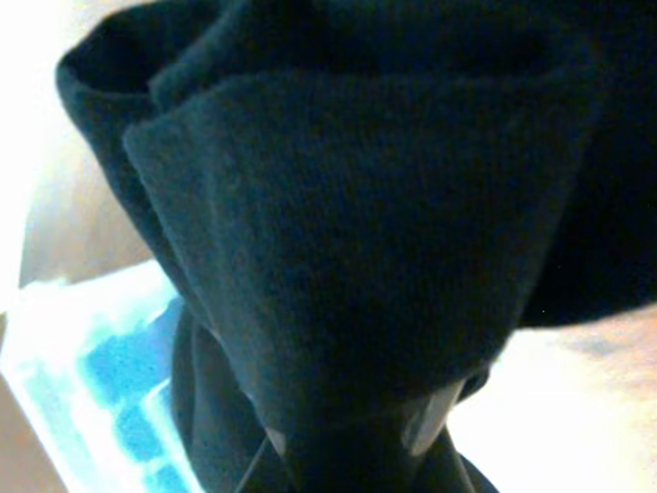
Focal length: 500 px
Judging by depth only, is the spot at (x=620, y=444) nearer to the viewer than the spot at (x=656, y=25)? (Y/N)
N
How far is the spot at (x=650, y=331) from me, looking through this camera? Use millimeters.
189
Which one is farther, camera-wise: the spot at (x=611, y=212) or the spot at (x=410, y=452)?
spot at (x=611, y=212)
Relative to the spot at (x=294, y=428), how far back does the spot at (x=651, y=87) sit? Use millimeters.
92
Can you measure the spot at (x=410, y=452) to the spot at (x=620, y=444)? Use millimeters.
195
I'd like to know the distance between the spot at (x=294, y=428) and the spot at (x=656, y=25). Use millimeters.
163
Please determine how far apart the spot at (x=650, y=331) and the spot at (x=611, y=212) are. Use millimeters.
49
